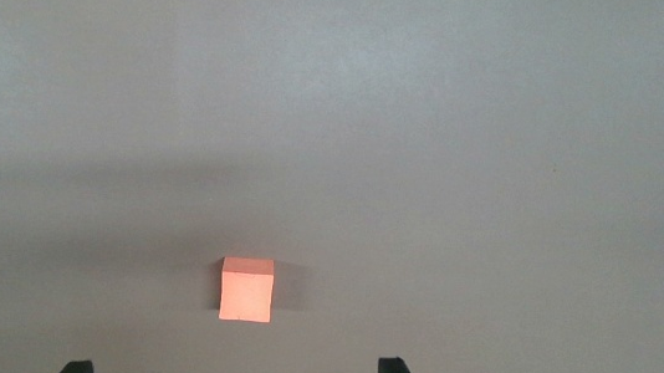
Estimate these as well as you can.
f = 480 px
Operator: What's the actual width across the bright orange foam block? In cm, please. No need to be exact.
Robot: 6 centimetres
Operator: What's the z-distance of the bright orange foam block from the camera? In cm, please. No need to be exact.
Robot: 57 centimetres
